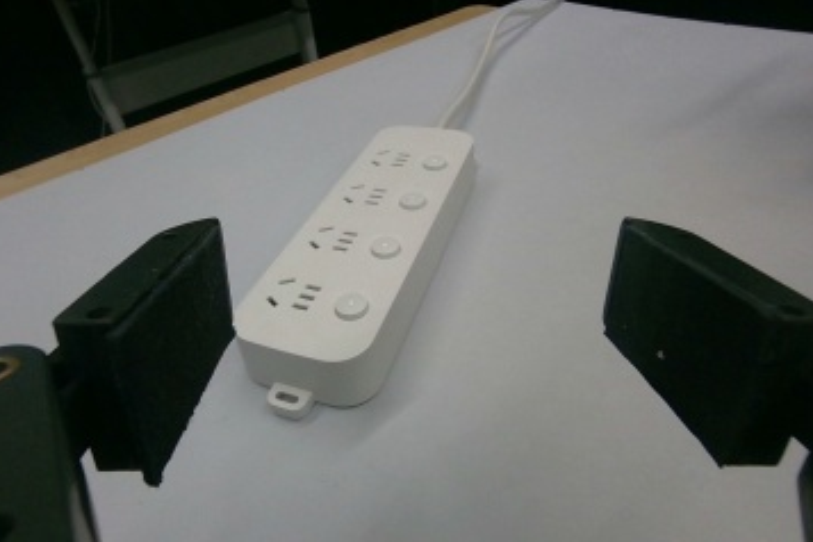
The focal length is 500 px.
How wide do my fingers need to spread to hold the power strip? Give it in cm. Tell me briefly.
Around 7.4 cm, I'd say.
